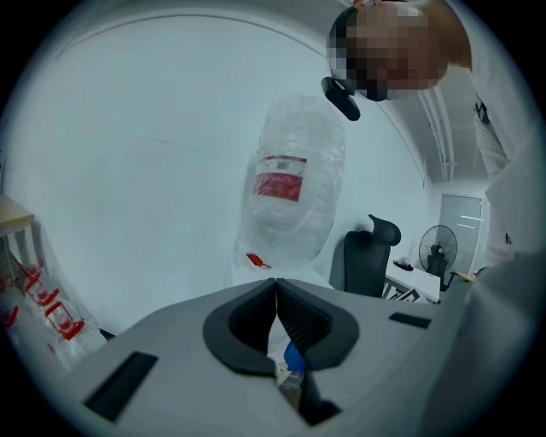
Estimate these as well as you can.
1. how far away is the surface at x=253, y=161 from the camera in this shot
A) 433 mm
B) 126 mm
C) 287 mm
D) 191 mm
A
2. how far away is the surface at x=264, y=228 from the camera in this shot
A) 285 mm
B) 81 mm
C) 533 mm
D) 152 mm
A
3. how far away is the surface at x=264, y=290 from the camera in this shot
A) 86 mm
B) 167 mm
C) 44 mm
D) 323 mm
A
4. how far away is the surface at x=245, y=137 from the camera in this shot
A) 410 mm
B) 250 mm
A
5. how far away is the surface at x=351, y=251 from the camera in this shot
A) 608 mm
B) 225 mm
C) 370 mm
A
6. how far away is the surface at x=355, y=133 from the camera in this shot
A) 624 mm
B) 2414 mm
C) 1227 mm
A
